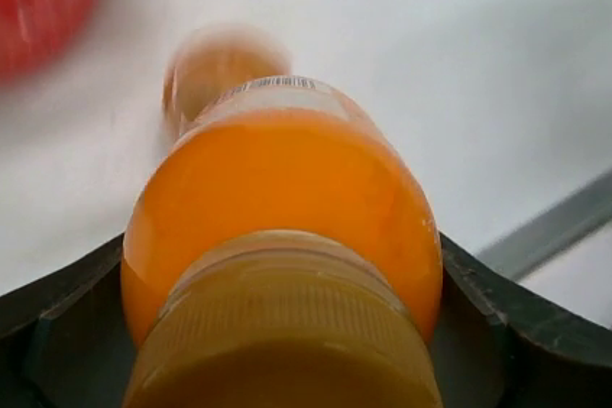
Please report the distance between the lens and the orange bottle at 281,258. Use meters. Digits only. 0.076
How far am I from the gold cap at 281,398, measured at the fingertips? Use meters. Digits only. 0.087
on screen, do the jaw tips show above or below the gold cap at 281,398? above
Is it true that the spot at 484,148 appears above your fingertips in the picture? yes
